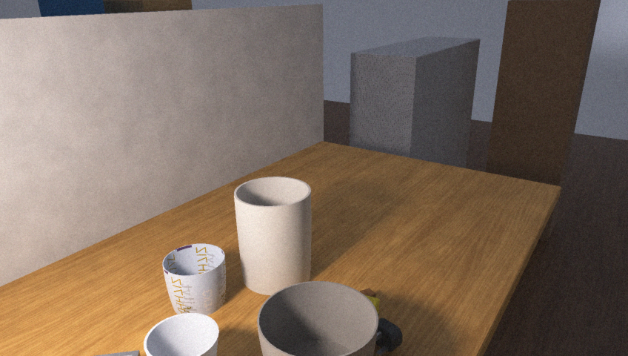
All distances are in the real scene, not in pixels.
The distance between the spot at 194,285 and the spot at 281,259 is 5 inches.
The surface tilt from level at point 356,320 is 82 deg.
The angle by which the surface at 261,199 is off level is 90 deg.
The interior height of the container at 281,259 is 6 inches.
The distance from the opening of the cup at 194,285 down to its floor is 3 inches.
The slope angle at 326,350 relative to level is 0 deg.
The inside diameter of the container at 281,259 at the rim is 5 inches.
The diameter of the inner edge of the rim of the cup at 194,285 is 4 inches.
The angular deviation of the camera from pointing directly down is 68 deg.
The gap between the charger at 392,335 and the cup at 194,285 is 9 inches.
